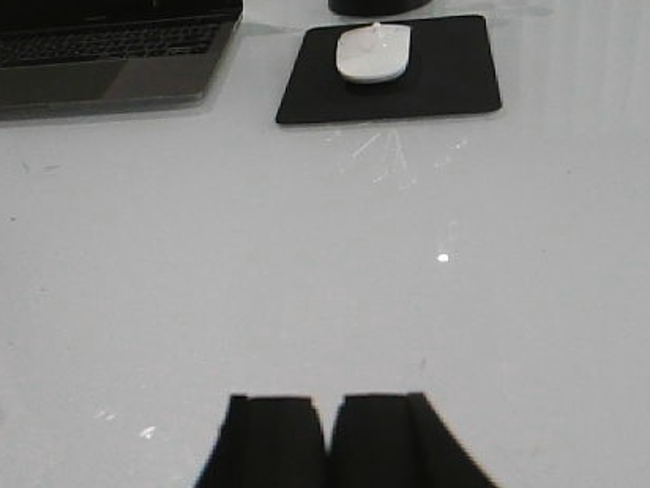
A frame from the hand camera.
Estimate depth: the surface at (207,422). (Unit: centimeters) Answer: 33.4
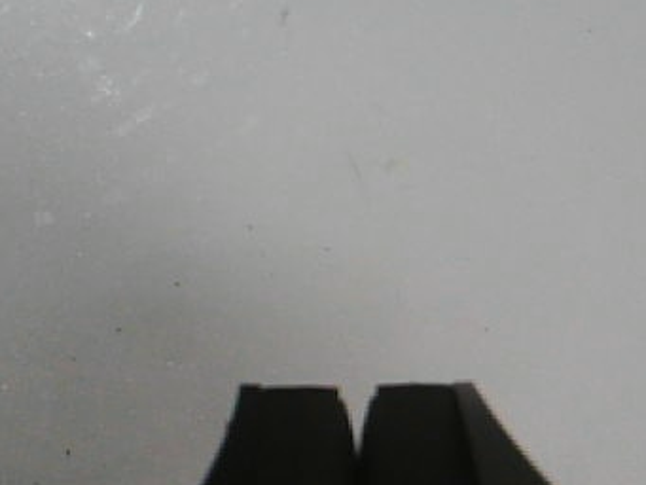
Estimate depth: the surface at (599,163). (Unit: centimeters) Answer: 31.4
